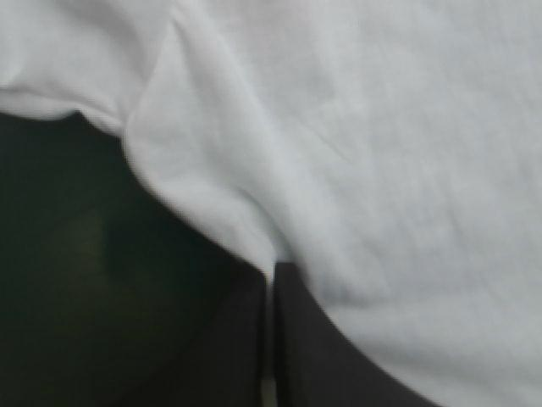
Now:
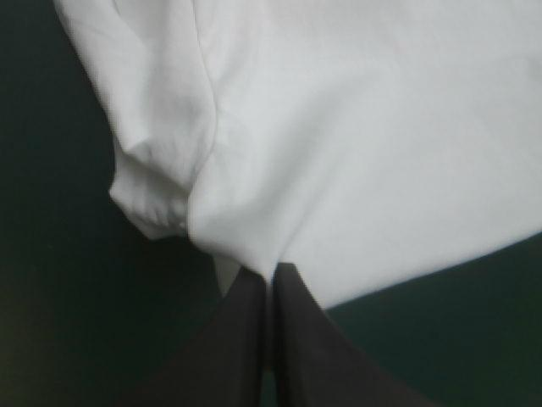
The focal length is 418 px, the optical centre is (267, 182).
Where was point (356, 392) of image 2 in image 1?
on the gripper
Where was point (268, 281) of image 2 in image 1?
on the gripper
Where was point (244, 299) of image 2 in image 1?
on the gripper
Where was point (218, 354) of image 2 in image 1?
on the gripper
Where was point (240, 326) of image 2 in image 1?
on the gripper
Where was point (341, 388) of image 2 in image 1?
on the gripper
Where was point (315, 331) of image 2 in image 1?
on the gripper
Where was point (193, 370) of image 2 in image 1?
on the gripper
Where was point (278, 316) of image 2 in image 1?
on the gripper
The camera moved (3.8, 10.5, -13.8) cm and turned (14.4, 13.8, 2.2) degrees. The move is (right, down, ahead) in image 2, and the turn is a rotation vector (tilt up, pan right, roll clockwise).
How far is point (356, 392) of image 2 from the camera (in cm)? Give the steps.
In image 1: it moves with the camera, so can't triangulate
Estimated depth ≈ 6.1 cm
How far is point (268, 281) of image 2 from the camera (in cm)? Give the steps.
In image 1: it moves with the camera, so can't triangulate
Estimated depth ≈ 10.5 cm
